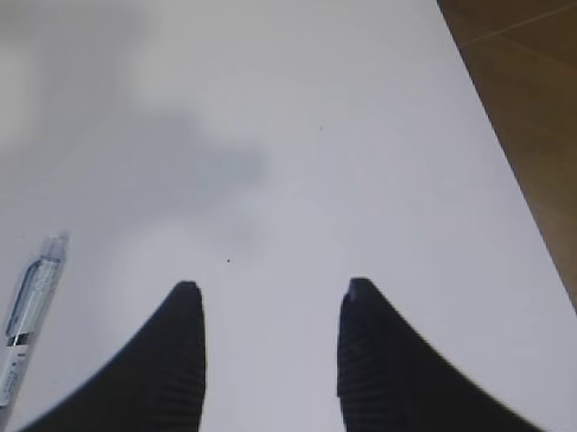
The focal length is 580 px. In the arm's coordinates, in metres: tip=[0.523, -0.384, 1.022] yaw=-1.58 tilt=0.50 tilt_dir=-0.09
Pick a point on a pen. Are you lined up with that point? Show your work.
Pen: at (42, 274)
Where the gripper would land: (245, 242)
Offset right in the picture ~ -0.116 m
Offset up in the picture ~ -0.016 m
Picture right, in the arm's axes = (cos(yaw), sin(yaw)) = (cos(-1.58), sin(-1.58)) = (-0.009, -1.000)
Picture up, in the arm's axes = (-sin(yaw), cos(yaw)) = (1.000, -0.009)
Move = offset right * picture right + offset up * picture up = -0.116 * (-0.009, -1.000) + (-0.016) * (1.000, -0.009) = (-0.015, 0.116) m
Goal = tip + move = (0.523, -0.384) + (-0.015, 0.116) = (0.508, -0.268) m
Length of the move = sqrt((-0.015)**2 + 0.116**2) = 0.117 m
Lined up (within 0.02 m)? 0.117 >= 0.02, so no
